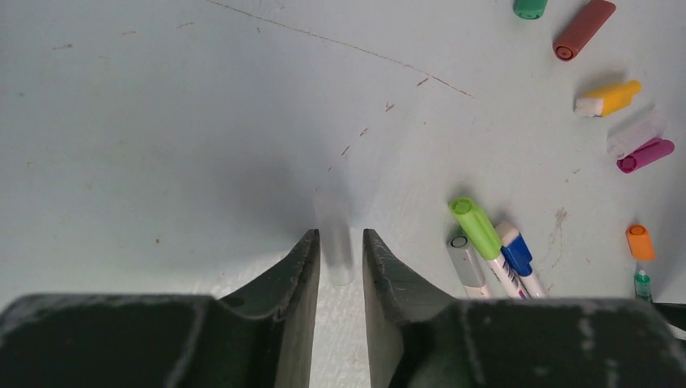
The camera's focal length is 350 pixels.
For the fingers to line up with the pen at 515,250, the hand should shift 4 inches right.
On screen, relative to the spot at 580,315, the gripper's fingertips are higher.
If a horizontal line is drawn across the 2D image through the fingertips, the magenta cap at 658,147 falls above it.
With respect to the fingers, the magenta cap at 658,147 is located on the right.
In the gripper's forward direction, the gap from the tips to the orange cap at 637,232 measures 2 inches.
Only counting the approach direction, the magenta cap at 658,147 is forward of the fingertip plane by 3 inches.
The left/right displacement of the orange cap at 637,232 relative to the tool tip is 8 inches right.
